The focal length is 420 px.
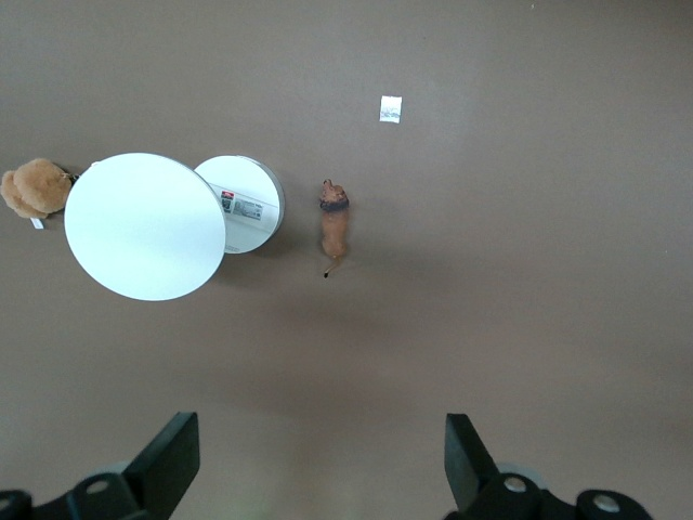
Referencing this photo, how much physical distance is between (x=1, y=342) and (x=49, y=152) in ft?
0.93

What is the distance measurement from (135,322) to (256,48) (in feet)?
1.28

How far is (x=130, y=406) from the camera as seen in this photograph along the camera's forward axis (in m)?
0.61

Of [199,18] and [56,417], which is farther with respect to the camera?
[56,417]

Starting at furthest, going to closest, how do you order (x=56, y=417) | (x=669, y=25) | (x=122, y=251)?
(x=56, y=417) > (x=669, y=25) > (x=122, y=251)

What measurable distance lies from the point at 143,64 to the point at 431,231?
1.325 feet

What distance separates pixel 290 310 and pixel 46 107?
0.39 m

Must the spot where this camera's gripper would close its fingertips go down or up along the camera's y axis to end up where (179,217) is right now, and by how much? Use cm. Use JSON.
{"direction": "up", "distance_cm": 9.8}

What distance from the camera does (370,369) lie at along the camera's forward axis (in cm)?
58.9

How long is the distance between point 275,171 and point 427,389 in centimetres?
36.4

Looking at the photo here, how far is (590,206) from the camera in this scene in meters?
0.53

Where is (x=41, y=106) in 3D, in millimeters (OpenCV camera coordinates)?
(-377, -193, 509)

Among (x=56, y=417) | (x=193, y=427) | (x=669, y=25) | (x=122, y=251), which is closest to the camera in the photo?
(x=193, y=427)

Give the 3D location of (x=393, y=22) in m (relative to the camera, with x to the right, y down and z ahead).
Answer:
(0.050, -0.279, 0.479)

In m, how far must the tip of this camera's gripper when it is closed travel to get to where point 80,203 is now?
0.26

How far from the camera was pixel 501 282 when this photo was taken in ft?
1.82

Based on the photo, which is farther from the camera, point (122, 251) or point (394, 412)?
point (394, 412)

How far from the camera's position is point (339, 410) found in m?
0.61

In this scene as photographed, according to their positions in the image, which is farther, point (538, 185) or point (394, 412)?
point (394, 412)

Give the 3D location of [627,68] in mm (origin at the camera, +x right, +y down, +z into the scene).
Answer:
(325, -230, 488)

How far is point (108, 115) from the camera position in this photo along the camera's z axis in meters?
0.51

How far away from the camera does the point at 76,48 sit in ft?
1.61

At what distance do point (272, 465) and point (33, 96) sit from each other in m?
0.59

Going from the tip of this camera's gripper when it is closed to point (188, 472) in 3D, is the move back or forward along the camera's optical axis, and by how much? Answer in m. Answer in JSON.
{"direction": "back", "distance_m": 0.021}

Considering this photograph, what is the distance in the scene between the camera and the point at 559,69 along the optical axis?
1.605ft

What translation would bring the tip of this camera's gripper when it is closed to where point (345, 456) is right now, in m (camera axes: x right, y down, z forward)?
(0.004, 0.225, 0.462)

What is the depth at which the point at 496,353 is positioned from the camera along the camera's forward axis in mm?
580
